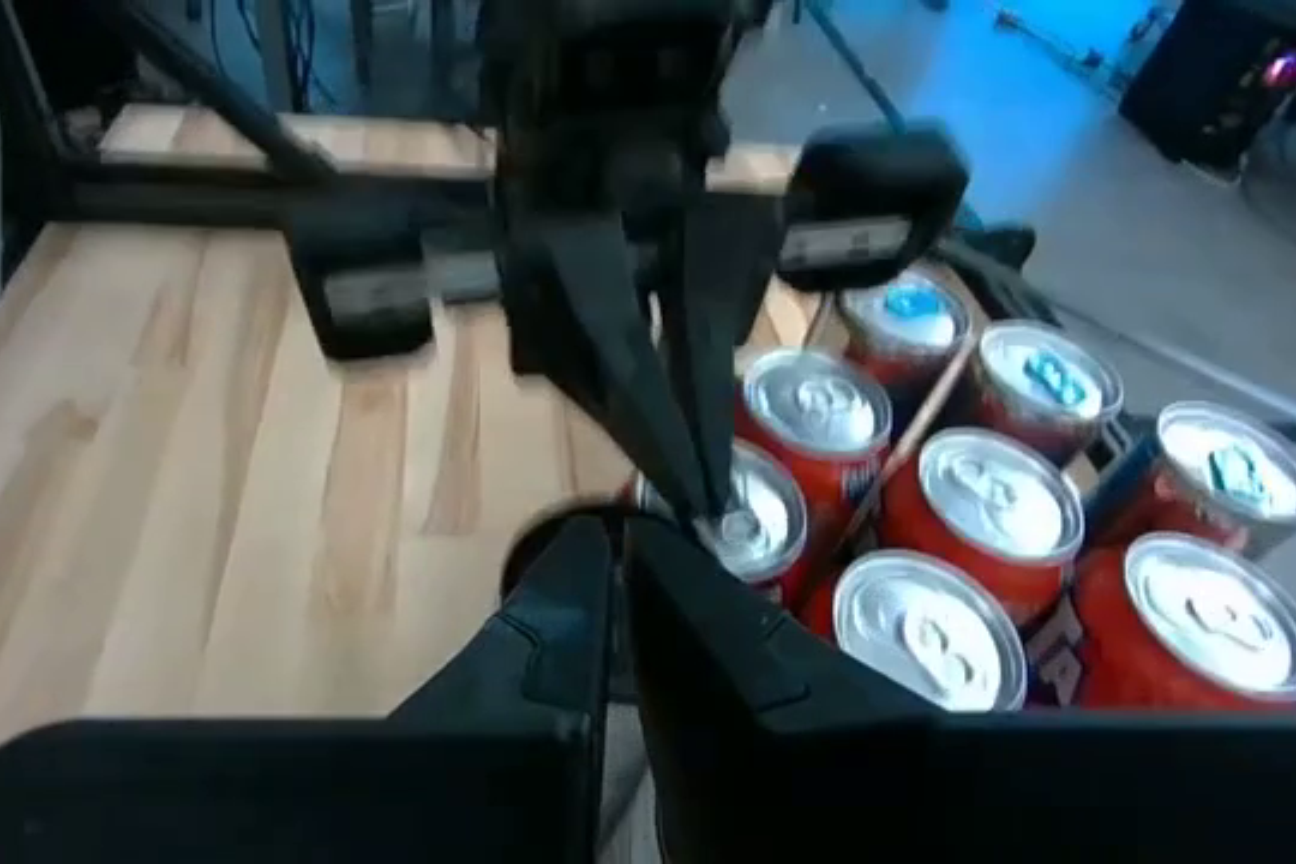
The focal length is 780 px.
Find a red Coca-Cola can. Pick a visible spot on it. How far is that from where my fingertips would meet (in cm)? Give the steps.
Where the fingertips would meet: pixel (630, 562), depth ≈ 10.9 cm
Red Coca-Cola can: pixel (814, 409), depth ≈ 27.7 cm
Ahead = object depth - fingertip depth = 27.7 - 10.9 = 16.8 cm
Right of the fingertips ≈ 8.2 cm
Down from the fingertips ≈ -2.6 cm
Straight-line distance = sqrt(ahead^2 + right^2 + down^2) = sqrt(16.8^2 + 8.2^2 + (-2.6)^2) = 18.9 cm
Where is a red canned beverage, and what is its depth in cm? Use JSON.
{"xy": [1177, 632], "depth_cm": 22.7}
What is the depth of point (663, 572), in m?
0.086
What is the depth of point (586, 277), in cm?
19.4
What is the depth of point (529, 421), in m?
0.488
